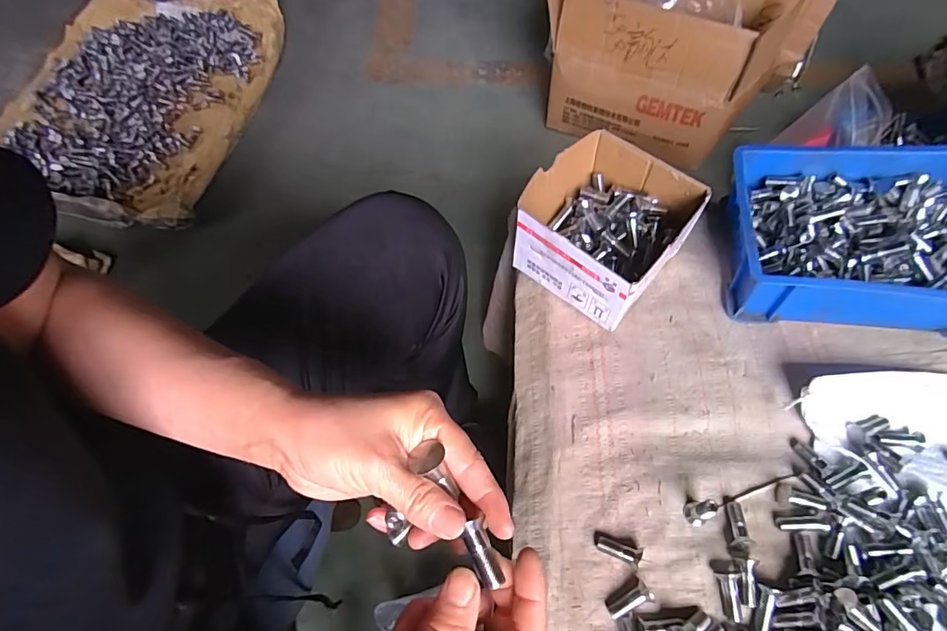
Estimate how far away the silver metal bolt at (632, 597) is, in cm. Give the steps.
Edge pixels: (605, 608), (647, 586)
Real span ≈ 3.6 cm
Apparent span = sqrt((647 - 605)^2 + (608 - 586)^2) = 47 px
Focal length ≈ 490 px
Depth = focal length * real span / apparent span = 490 * 3.6 / 47 = 37.5 cm
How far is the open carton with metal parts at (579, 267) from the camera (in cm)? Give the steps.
Edge pixels: (652, 155), (558, 297)
Real span ≈ 17.1 cm
Apparent span = sqrt((652 - 558)^2 + (297 - 155)^2) = 170 px
Depth = focal length * real span / apparent span = 490 * 17.1 / 170 = 49.3 cm
